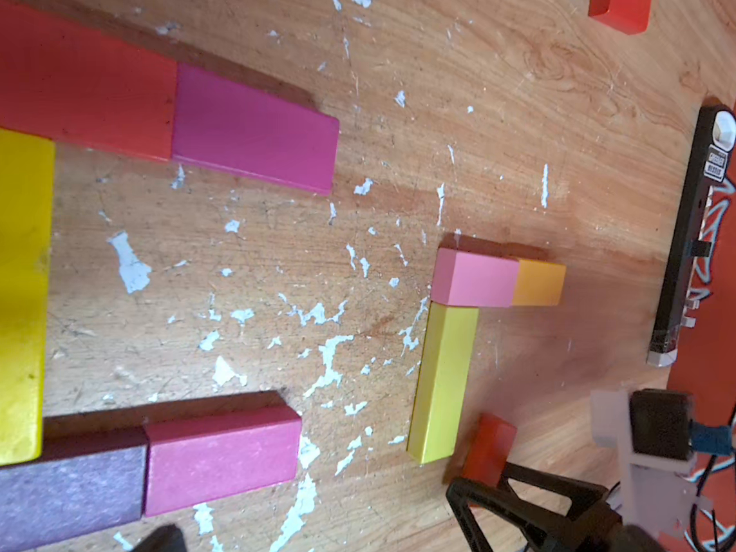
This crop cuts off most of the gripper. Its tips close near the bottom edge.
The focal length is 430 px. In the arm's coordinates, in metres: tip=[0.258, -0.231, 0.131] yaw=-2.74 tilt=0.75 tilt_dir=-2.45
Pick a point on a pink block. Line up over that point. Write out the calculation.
Pink block: pixel (216, 457)
Where the gripper would land: (213, 377)
Offset right in the image ≈ -0.007 m
Offset up in the image ≈ -0.025 m
Image right, in the arm's axes = (cos(yaw), sin(yaw)) = (cos(-2.74), sin(-2.74)) = (-0.920, -0.391)
Image up, in the arm's axes = (-sin(yaw), cos(yaw)) = (0.391, -0.920)
Move = offset right × image right + offset up × image up = -0.007 × (-0.920, -0.391) + (-0.025) × (0.391, -0.920) = (-0.003, 0.026) m
Target = tip + move = (0.258, -0.231) + (-0.003, 0.026) = (0.255, -0.205) m
Length of the move = √((-0.003)² + 0.026²) = 0.026 m
Lined up to begin with (within 0.02 m)? 0.026 ≥ 0.02, so no
